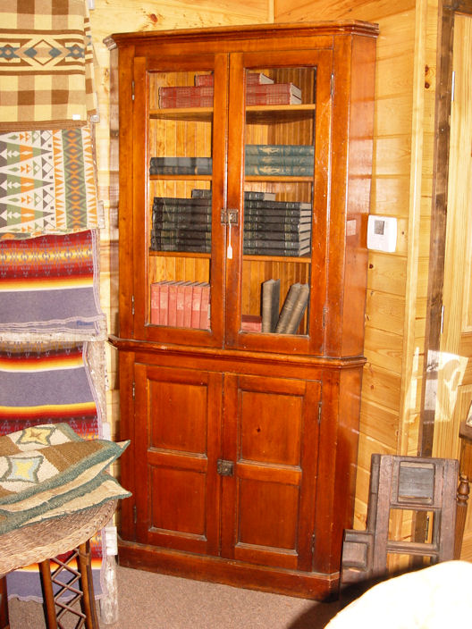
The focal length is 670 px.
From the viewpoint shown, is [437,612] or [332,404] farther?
[332,404]

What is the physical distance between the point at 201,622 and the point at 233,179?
150 cm

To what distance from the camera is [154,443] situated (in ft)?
8.20

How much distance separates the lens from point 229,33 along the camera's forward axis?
2195 millimetres

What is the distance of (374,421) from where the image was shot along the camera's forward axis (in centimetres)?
234

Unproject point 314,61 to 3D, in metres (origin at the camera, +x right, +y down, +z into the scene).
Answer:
(0.25, -0.81, 2.14)

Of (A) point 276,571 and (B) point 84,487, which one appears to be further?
(A) point 276,571

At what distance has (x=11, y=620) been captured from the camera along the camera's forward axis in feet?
7.43

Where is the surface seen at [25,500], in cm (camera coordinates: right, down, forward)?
(-51, 45, 163)

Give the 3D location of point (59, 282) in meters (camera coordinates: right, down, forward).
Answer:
(-0.60, -0.11, 2.28)

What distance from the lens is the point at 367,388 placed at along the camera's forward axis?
2361mm

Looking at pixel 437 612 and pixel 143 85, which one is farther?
pixel 143 85

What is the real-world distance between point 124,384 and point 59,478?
2.70 feet

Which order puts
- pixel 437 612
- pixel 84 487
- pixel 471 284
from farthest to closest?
pixel 471 284 > pixel 84 487 > pixel 437 612

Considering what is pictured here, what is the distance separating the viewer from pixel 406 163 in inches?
83.1

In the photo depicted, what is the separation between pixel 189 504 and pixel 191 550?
0.59 feet

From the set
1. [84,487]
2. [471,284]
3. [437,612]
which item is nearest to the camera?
[437,612]

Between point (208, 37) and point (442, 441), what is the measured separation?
1.57 metres

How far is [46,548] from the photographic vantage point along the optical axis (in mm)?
1596

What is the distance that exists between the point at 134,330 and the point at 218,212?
53 centimetres

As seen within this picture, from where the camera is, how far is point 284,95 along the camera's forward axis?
2.21 meters

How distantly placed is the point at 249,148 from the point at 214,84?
9.6 inches

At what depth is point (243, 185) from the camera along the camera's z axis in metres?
2.28
